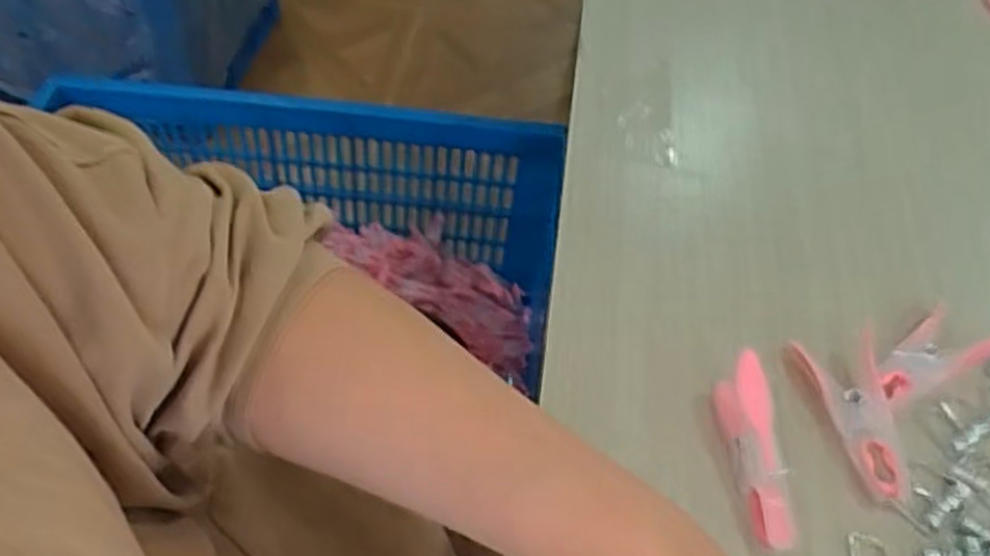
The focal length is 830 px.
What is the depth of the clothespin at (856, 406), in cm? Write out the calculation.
Opposite edges: (862, 338), (906, 499)
Physical span ≈ 7.6 cm
Span in pixels = √((906 − 862)² + (499 − 338)²) = 167 px
Depth = focal length × physical span ÷ span in pixels = 830 × 7.6 ÷ 167 = 37.8 cm
